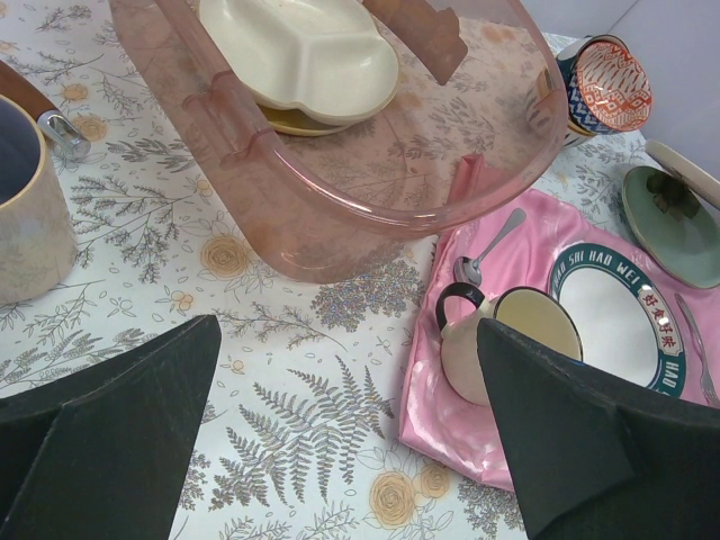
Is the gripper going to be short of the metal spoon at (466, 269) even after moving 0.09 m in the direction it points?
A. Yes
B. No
A. Yes
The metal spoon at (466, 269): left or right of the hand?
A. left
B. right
B. right
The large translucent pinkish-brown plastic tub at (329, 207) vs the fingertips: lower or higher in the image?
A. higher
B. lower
A. higher
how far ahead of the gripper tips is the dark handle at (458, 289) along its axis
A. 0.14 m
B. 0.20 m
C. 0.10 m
A. 0.14 m
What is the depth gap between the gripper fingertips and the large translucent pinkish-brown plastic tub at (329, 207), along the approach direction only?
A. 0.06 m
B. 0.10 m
B. 0.10 m
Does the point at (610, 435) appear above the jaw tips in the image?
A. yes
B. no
B. no
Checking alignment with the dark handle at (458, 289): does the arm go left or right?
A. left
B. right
B. right
